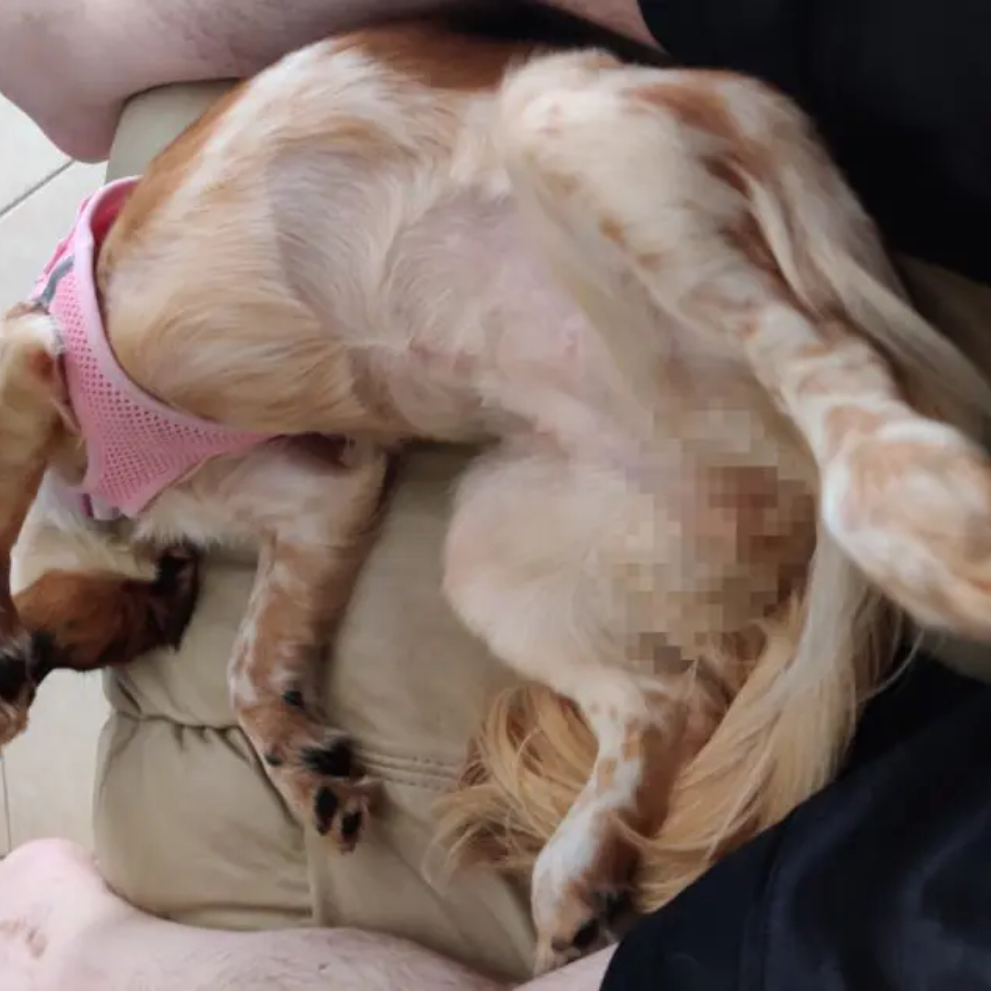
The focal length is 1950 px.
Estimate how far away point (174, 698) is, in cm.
114.6
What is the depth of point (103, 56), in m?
1.152
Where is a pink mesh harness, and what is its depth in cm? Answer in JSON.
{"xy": [110, 394], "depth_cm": 101.6}
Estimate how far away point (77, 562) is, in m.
1.153
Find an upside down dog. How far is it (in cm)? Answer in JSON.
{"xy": [592, 409], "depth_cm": 93.4}
